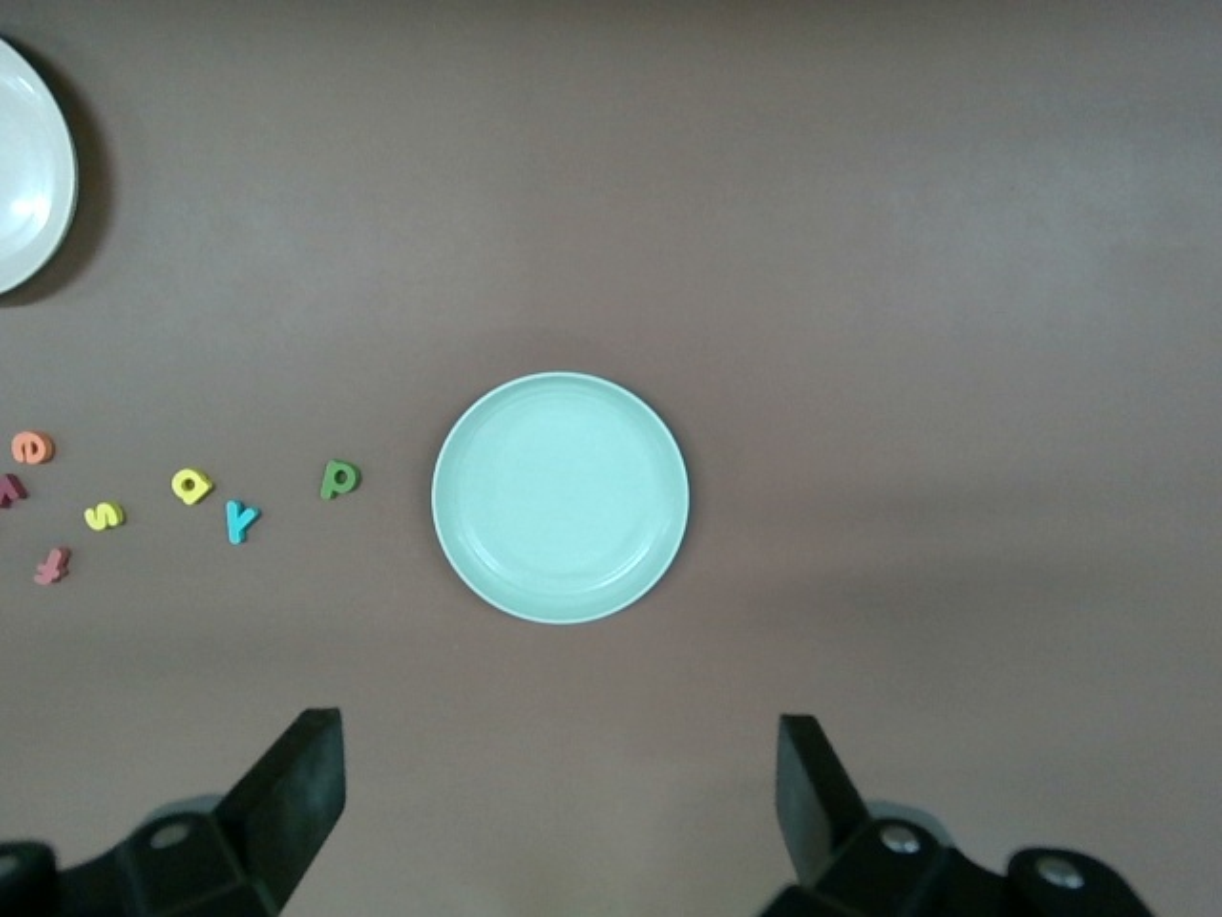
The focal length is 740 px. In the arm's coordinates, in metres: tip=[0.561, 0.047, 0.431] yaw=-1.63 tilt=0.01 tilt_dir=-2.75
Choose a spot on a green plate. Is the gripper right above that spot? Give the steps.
Green plate: pixel (562, 476)
Going straight down, the gripper lands at: (593, 467)
Offset right in the image ≈ -0.025 m
Offset up in the image ≈ -0.007 m
Image right, in the arm's axes = (cos(yaw), sin(yaw)) = (cos(-1.63), sin(-1.63)) = (-0.059, -0.998)
Image up, in the arm's axes = (-sin(yaw), cos(yaw)) = (0.998, -0.059)
Move = offset right · image right + offset up · image up = -0.025 · (-0.059, -0.998) + (-0.007) · (0.998, -0.059) = (-0.006, 0.025) m
Goal = tip + move = (0.561, 0.047) + (-0.006, 0.025) = (0.555, 0.072) m
Distance to move = √((-0.006)² + 0.025²) = 0.026 m
Lined up (within 0.02 m)? 0.026 ≥ 0.02, so no
